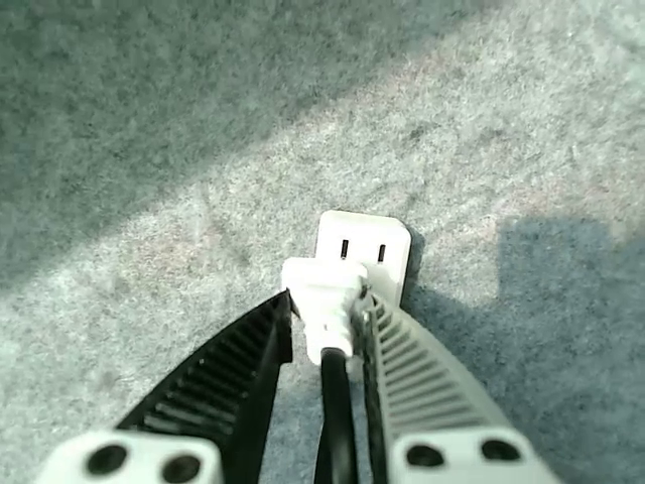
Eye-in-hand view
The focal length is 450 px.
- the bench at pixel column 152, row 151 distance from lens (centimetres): 15.8
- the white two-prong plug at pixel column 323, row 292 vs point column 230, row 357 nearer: point column 230, row 357
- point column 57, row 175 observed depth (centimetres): 16.0
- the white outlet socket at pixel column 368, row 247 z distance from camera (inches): 6.3
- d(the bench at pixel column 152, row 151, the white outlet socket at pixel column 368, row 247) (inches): 3.2
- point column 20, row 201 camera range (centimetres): 16.2
